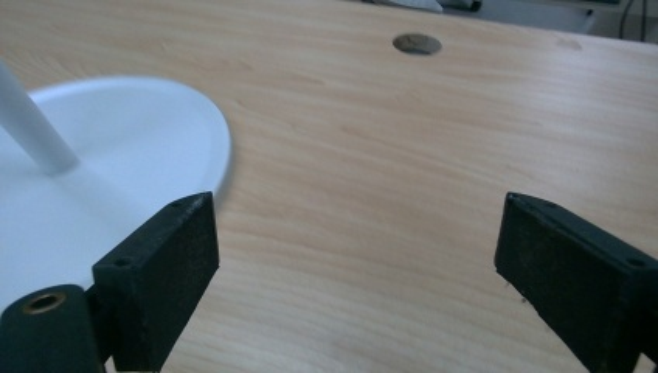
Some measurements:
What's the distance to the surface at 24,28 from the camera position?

Close to 0.360 m.

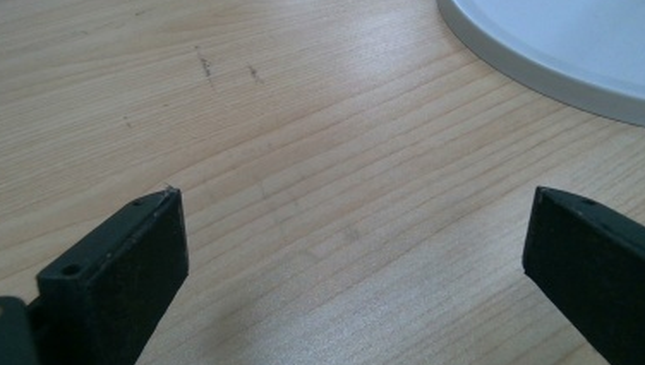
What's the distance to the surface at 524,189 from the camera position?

Close to 0.134 m.

